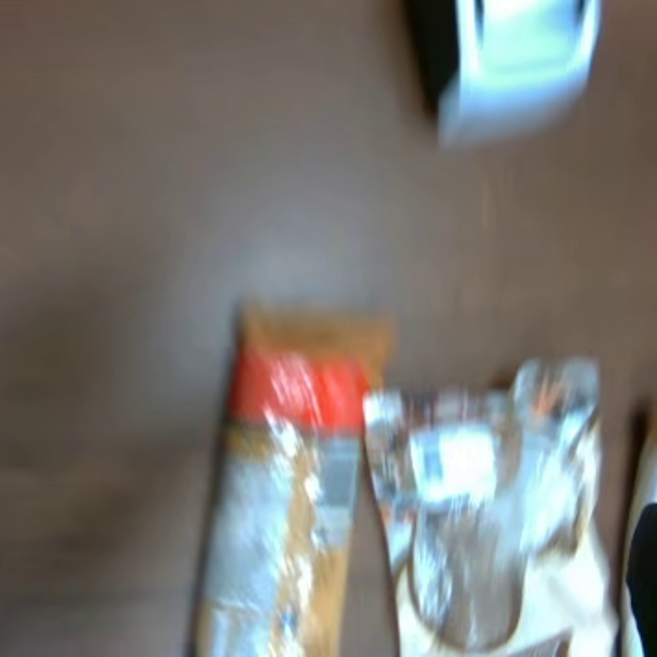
Fingertips: closer than 60 cm to the packet seen at (x=482, y=456)? Yes
